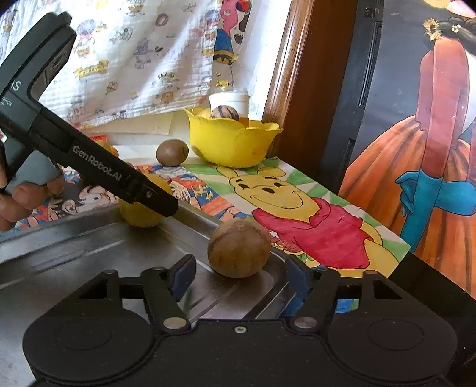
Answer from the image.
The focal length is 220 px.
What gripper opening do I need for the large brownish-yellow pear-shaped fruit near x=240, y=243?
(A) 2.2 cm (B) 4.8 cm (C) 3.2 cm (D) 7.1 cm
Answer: (B)
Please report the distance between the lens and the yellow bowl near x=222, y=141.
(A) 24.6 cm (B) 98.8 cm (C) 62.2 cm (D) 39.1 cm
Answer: (D)
